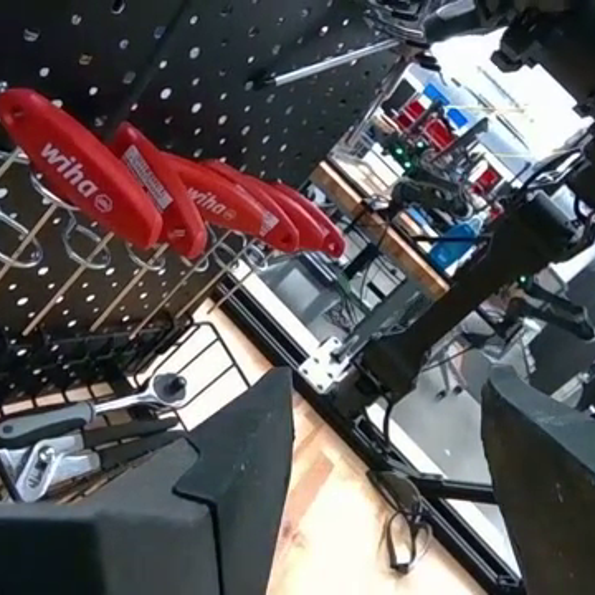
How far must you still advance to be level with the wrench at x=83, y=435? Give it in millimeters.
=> 259 mm
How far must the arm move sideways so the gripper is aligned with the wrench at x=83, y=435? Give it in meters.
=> 0.214 m left
